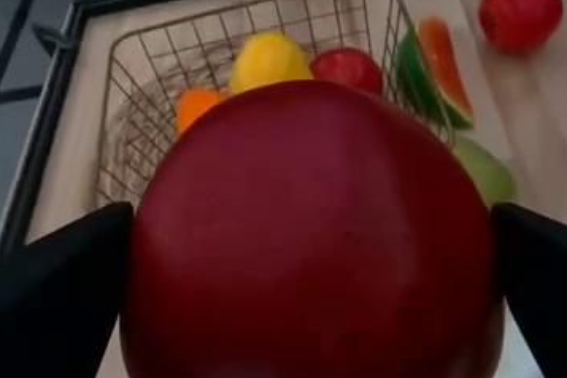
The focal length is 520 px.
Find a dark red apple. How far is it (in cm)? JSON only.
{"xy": [313, 308], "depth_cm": 7.8}
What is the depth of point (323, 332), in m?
0.077
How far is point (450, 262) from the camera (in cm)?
8.4
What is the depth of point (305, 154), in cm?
8.6
